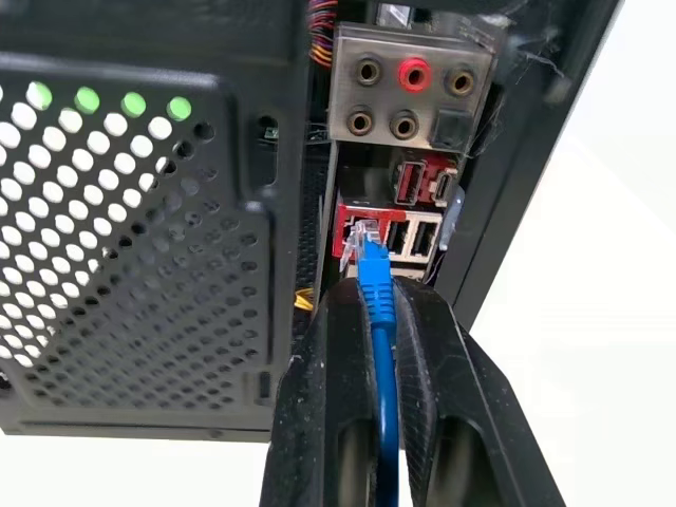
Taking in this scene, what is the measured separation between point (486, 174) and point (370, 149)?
36 mm

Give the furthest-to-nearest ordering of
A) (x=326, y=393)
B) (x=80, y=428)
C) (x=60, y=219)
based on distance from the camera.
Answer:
(x=80, y=428) → (x=60, y=219) → (x=326, y=393)

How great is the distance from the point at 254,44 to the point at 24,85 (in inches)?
1.94

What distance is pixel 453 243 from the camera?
13.5 centimetres

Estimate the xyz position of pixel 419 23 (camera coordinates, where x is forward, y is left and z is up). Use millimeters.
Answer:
(104, -22, 58)

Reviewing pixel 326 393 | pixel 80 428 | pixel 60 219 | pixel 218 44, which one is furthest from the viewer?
pixel 80 428

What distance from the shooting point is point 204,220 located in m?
0.108

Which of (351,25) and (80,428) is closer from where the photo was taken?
(351,25)

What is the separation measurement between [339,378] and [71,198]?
0.085 meters

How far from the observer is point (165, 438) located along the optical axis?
17.1 centimetres

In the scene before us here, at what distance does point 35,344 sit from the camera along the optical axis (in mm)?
134

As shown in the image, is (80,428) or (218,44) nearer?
(218,44)

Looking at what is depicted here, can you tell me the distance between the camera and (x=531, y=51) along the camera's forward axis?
0.338ft

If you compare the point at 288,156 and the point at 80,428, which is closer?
the point at 288,156

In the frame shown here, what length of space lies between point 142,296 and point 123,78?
6.3 cm

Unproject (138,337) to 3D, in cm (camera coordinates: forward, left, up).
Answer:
(13.3, 6.3, -2.7)

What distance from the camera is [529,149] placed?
12.0 cm

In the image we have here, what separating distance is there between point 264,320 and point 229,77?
7.3 cm

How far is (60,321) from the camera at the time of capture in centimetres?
12.9

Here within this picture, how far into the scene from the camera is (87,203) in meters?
0.105

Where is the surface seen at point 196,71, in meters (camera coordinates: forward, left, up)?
(0.085, 0.028, 0.037)

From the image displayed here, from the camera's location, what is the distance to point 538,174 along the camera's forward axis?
0.126m

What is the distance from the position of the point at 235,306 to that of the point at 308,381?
0.067 m
